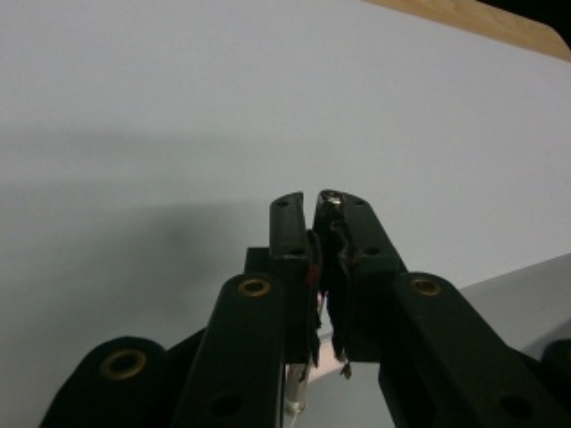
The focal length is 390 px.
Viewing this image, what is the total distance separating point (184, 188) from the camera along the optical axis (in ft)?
0.460

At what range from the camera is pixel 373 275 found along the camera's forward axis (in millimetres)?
76

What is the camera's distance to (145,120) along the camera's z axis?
144mm

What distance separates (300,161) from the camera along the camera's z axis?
0.173m

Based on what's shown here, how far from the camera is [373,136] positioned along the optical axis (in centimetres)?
20.6

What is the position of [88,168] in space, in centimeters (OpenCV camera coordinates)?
(-6.5, -1.5, 12.6)

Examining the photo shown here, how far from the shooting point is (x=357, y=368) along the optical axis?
0.435 feet

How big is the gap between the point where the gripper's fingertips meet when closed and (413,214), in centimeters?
9.8

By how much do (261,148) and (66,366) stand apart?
105 mm

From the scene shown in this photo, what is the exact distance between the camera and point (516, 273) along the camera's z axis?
0.708 feet

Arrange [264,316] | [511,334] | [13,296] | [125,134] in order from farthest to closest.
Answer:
[511,334], [125,134], [13,296], [264,316]

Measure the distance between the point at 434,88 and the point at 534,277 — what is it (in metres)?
0.133

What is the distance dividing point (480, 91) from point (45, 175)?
0.951 feet

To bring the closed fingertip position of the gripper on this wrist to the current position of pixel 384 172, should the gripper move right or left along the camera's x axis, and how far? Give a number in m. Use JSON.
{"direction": "right", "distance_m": 0.042}

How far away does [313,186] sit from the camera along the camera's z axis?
0.170 m

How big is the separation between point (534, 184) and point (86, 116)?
0.912ft

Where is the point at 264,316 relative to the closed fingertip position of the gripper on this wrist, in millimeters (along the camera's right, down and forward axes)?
(-12, 11, -48)

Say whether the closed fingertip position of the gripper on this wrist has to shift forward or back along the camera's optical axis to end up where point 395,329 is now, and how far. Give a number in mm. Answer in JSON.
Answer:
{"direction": "back", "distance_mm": 42}

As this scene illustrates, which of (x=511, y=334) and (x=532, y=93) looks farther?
(x=532, y=93)

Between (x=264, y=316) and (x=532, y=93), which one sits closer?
(x=264, y=316)

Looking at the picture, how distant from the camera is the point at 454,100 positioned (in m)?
0.264

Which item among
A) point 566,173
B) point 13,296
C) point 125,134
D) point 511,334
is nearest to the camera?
point 13,296

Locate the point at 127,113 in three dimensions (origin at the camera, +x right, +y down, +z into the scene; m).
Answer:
(-0.059, -0.037, 0.142)

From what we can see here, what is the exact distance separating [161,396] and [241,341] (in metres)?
0.013

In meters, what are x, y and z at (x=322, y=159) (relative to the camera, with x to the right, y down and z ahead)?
(0.017, -0.025, 0.180)

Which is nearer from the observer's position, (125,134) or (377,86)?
(125,134)

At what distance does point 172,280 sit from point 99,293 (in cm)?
2.2
